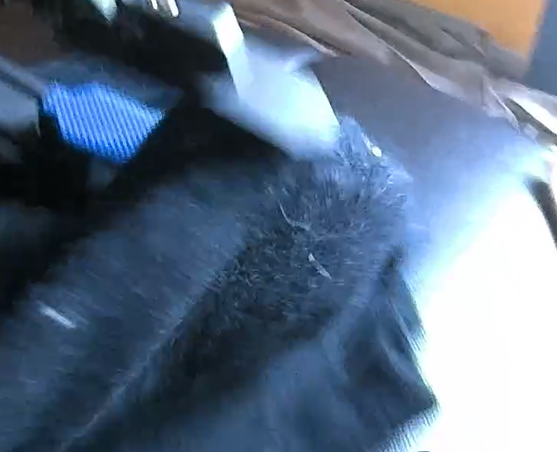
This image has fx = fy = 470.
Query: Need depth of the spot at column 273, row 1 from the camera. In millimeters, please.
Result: The camera is 855 millimeters from the spot at column 273, row 1.
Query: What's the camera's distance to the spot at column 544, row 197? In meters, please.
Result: Maybe 0.325 meters.
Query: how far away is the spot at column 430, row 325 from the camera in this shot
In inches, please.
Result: Estimated at 7.6 inches.
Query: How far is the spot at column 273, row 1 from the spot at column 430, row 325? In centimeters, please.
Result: roughly 82.3 centimeters
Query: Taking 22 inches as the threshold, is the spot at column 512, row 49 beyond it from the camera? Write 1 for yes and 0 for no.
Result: 1
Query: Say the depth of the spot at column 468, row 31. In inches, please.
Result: The spot at column 468, row 31 sits about 29.8 inches away.
